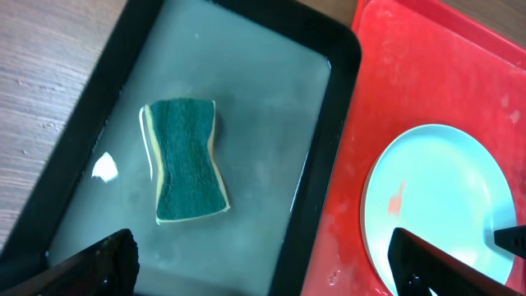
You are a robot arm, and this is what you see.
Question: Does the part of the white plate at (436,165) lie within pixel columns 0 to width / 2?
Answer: No.

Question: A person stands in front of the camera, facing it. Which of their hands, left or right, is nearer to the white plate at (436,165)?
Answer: Left.

